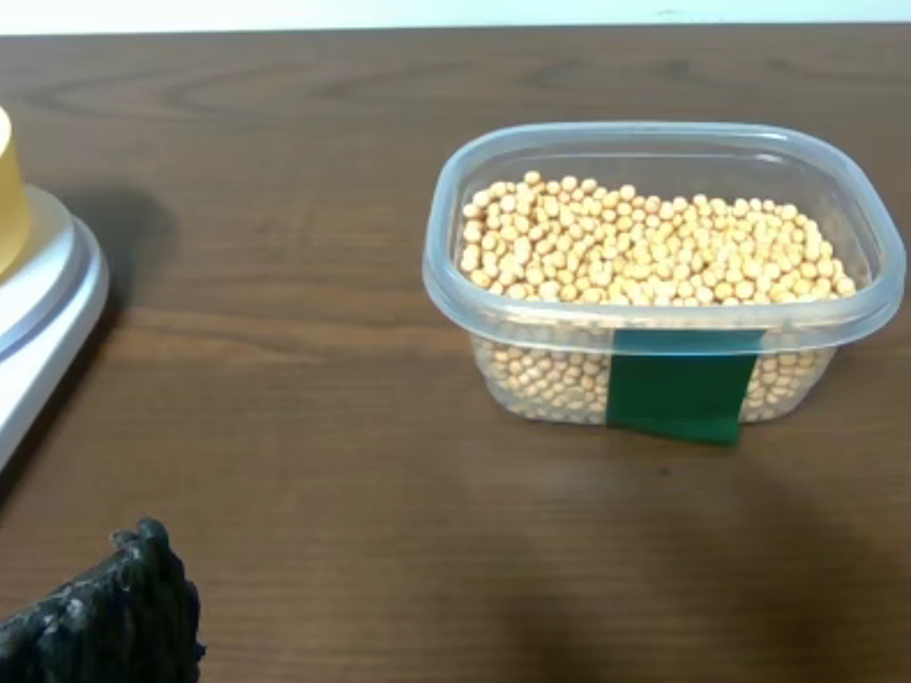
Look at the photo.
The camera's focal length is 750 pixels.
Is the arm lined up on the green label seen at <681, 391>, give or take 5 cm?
no

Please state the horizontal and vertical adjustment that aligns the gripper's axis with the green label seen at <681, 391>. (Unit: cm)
right 4.9 cm, then down 5.9 cm

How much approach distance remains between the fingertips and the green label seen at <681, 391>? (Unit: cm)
15.0 cm

